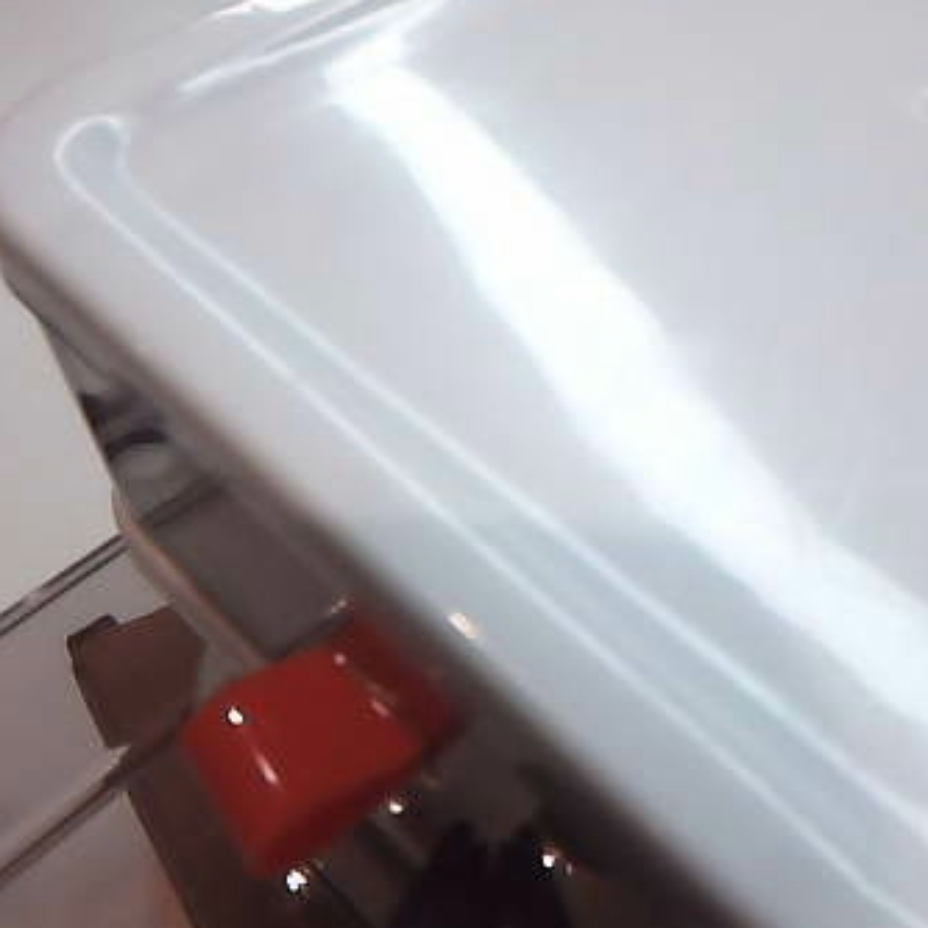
Depth aside, aligning with the white lid seen at x=856, y=263 needs a move of three centimetres right and three centimetres up.
The white lid seen at x=856, y=263 sits twelve centimetres from the camera.
